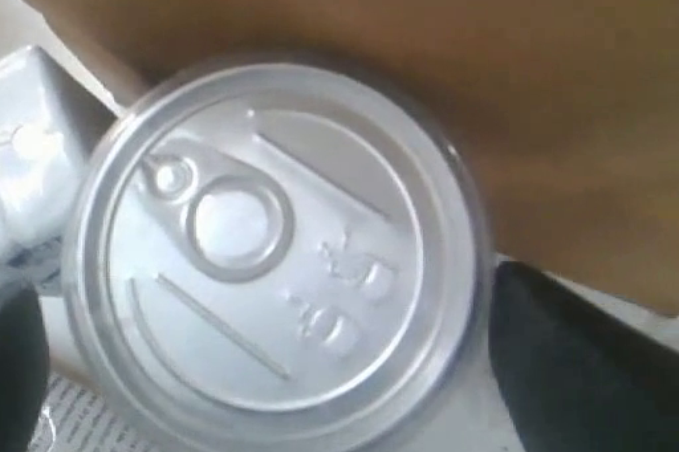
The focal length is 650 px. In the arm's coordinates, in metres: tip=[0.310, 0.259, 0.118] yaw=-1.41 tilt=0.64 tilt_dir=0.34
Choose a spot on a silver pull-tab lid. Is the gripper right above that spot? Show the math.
Silver pull-tab lid: at (268, 269)
Where the gripper would land: (261, 332)
Gap right in the image ≈ 0.003 m
Gap up in the image ≈ 0.010 m
Image right, in the arm's axes = (cos(yaw), sin(yaw)) = (cos(-1.41), sin(-1.41)) = (0.160, -0.987)
Image up, in the arm's axes = (-sin(yaw), cos(yaw)) = (0.987, 0.160)
Move = gap right · image right + gap up · image up = 0.003 · (0.160, -0.987) + 0.010 · (0.987, 0.160) = (0.010, -0.001) m
New position = tip + move = (0.310, 0.259) + (0.010, -0.001) = (0.320, 0.258) m
Distance to move = √(0.010² + (-0.001)²) = 0.010 m
Lined up (within 0.02 m)? 0.010 < 0.02, so yes
